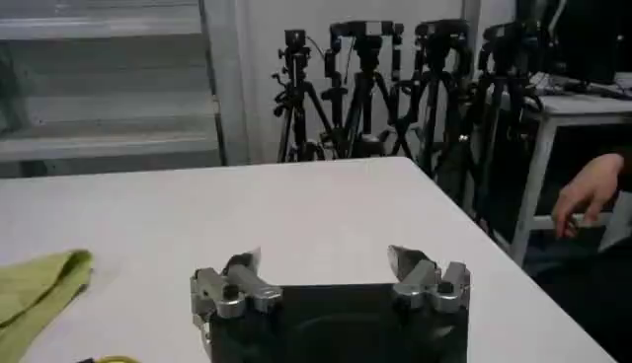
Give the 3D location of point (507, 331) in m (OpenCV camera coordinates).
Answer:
(0.161, 0.124, 0.278)

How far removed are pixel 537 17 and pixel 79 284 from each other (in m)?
1.76

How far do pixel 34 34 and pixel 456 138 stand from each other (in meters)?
1.38

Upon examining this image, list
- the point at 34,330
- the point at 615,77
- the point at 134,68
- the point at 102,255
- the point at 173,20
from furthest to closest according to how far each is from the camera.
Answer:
1. the point at 134,68
2. the point at 615,77
3. the point at 173,20
4. the point at 102,255
5. the point at 34,330

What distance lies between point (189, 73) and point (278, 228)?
1176 millimetres

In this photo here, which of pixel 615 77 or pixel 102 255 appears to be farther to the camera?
pixel 615 77

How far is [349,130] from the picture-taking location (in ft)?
4.11

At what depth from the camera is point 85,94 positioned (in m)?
1.37

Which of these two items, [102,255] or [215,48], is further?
[215,48]

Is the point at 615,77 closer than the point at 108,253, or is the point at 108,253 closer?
the point at 108,253

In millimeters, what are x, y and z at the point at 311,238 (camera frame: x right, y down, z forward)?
(-11, 65, 424)

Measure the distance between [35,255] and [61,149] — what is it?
0.87m

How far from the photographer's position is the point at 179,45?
1328 millimetres

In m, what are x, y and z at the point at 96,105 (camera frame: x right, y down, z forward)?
(-0.960, -0.355, 1.388)

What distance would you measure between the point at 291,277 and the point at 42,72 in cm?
157.5

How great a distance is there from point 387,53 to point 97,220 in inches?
55.58

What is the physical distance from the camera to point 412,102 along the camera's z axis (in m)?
1.39

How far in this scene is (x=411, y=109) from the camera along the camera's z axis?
1.41 meters

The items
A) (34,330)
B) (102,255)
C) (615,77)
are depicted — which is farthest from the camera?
(615,77)

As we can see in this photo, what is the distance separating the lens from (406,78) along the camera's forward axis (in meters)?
1.58

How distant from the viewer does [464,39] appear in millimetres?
1052

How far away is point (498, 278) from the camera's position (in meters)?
0.34

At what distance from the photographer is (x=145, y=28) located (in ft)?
3.21
